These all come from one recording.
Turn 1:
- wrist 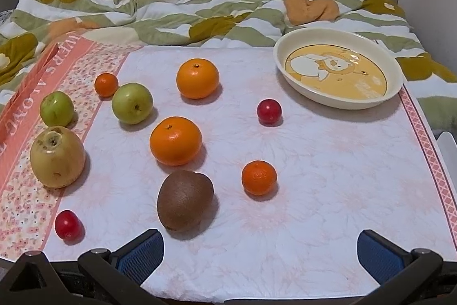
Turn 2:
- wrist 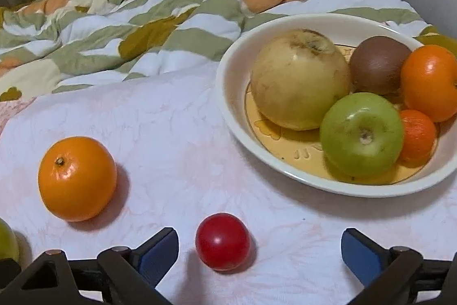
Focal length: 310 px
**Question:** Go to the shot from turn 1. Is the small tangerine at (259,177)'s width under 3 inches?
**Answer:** Yep

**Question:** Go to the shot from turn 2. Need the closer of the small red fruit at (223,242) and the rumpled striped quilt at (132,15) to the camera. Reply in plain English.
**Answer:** I'd say the small red fruit.

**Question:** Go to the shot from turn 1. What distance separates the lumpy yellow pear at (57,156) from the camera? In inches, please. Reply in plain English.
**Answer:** About 11.1 inches from the camera.

